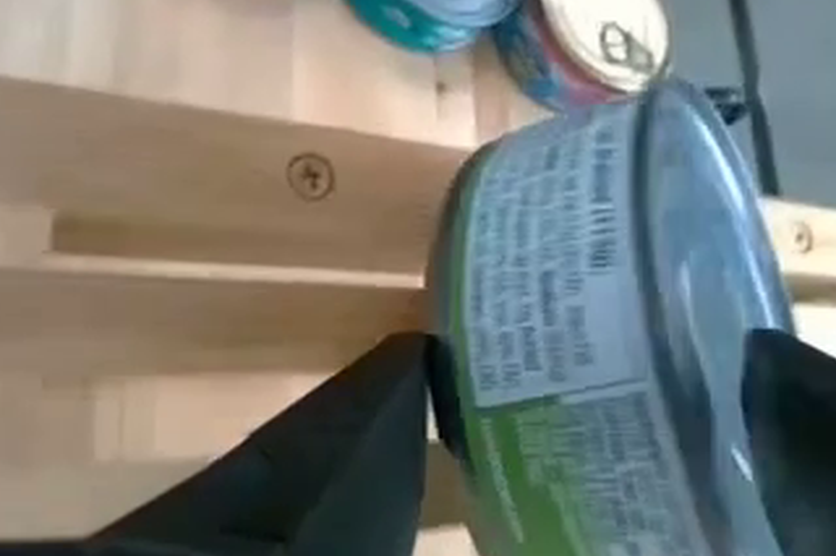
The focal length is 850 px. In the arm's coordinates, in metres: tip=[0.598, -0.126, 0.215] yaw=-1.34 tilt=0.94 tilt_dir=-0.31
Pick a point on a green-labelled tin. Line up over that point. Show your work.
Green-labelled tin: at (607, 377)
Where the gripper would land: (601, 365)
Offset right in the picture ~ -0.009 m
Offset up in the picture ~ -0.004 m
Picture right, in the arm's axes = (cos(yaw), sin(yaw)) = (cos(-1.34), sin(-1.34)) = (0.229, -0.973)
Picture up, in the arm's axes = (-sin(yaw), cos(yaw)) = (0.973, 0.229)
Move = offset right * picture right + offset up * picture up = -0.009 * (0.229, -0.973) + (-0.004) * (0.973, 0.229) = (-0.006, 0.008) m
Target = tip + move = (0.598, -0.126) + (-0.006, 0.008) = (0.592, -0.118) m
Length of the move = sqrt((-0.006)**2 + 0.008**2) = 0.010 m
Already lined up (within 0.02 m)? 0.010 < 0.02, so yes
